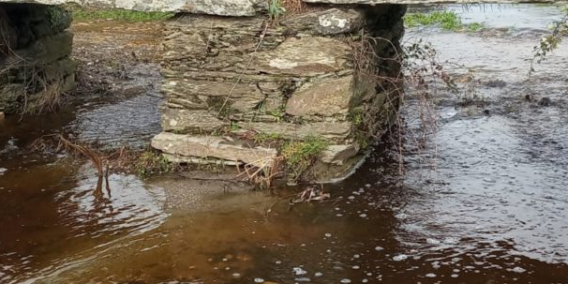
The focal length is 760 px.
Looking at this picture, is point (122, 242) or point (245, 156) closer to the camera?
point (122, 242)

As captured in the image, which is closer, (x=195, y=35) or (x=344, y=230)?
(x=344, y=230)

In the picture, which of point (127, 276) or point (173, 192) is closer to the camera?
point (127, 276)

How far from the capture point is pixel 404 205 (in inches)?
264

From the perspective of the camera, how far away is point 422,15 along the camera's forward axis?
1589cm

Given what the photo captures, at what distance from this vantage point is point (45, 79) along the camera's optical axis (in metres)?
10.1

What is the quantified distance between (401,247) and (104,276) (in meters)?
2.27

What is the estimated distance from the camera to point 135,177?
7544mm

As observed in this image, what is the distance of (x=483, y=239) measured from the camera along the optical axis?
5957 millimetres

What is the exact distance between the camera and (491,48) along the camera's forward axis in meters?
12.9

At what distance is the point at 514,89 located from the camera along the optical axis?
33.8ft

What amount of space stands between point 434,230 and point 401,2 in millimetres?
2146

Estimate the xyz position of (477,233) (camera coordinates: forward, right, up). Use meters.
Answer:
(6.07, 1.55, -0.74)

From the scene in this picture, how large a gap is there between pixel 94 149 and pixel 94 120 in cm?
118

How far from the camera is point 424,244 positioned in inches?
233

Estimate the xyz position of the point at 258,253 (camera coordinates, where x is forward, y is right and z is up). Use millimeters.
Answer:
(5844, -200, -865)

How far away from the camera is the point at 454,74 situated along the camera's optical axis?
1104 cm

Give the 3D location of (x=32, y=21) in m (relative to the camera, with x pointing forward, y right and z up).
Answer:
(9.79, -3.21, 1.54)

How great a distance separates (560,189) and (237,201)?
9.68 ft

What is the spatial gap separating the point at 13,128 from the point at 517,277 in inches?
246

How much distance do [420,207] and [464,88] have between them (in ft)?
13.5
